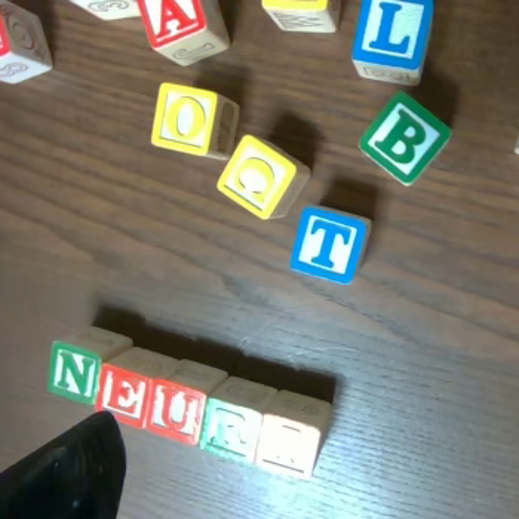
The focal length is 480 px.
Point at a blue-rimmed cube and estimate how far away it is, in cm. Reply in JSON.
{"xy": [392, 34], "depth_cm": 20.4}
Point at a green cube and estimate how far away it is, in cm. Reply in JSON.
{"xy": [405, 138], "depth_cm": 20.8}
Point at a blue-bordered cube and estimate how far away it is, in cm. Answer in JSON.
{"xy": [332, 230], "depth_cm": 21.9}
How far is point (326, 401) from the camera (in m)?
0.262
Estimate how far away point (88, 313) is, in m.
0.282
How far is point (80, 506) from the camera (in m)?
0.083
